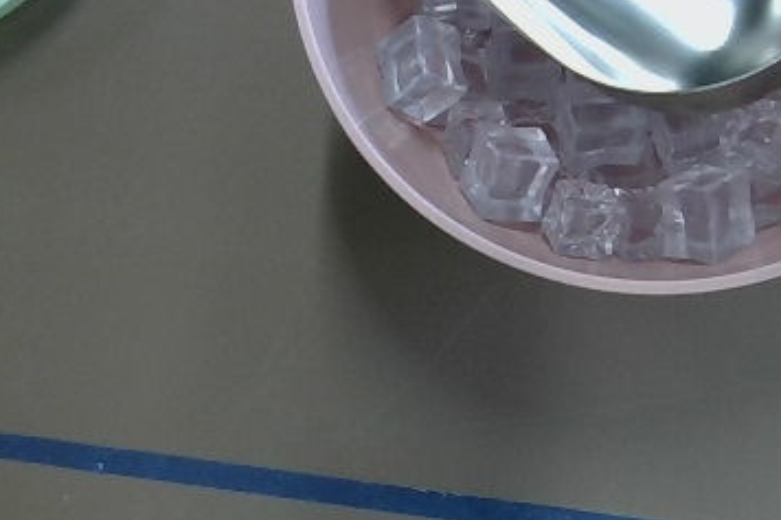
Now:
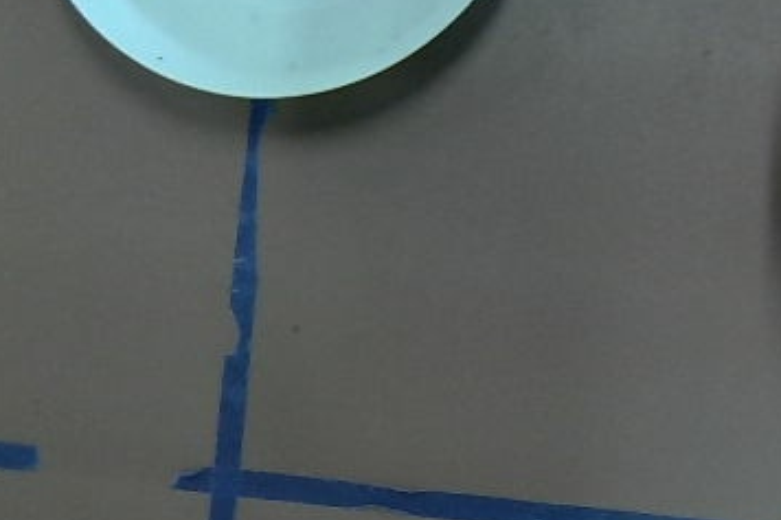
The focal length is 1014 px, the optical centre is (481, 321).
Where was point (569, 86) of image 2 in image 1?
[150, 55]
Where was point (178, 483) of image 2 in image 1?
out of view
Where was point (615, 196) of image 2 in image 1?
[186, 159]
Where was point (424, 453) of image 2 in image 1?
out of view
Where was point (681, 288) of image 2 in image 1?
[241, 247]
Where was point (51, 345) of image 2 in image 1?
out of view
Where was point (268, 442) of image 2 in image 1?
out of view
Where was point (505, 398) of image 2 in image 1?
[76, 346]
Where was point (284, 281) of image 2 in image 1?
out of view
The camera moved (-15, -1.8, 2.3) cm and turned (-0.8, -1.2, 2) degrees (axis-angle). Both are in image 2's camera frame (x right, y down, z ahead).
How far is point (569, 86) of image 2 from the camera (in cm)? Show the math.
Same point in image 1: (150, 55)
Lens distortion: small
Without the rotation = (150, 55) rotated by (0.8, 1.2, -2) degrees = (163, 53)
Parallax in x = 163 - 569 = -406 px
Pixels from centre = 163 - 481 = -318 px
Depth = (focal length * move right - pixels from centre * move ahead) / parallax = (1014 * (-15) - (-318) * 2.3) / (-406) = (-15210 - (-731.4)) / (-406) = -14478.6 / (-406) = 35.7 cm
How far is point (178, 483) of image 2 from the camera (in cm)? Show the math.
Same point in image 1: out of view, so can't triangulate
Estimated depth ~ 36.7 cm
